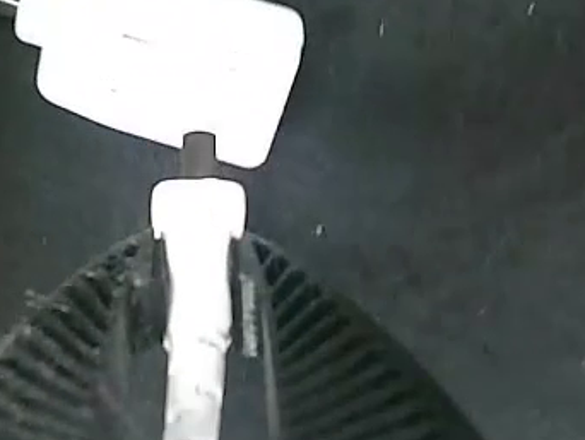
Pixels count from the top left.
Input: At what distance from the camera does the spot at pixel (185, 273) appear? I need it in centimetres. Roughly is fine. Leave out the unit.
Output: 13
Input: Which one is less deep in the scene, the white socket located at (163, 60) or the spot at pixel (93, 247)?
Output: white socket located at (163, 60)
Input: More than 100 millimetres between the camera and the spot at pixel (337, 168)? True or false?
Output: true
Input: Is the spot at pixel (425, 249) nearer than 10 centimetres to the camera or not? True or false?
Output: false
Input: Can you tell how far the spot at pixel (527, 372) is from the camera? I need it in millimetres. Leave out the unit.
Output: 216
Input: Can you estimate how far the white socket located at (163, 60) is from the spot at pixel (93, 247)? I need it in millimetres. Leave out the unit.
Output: 67
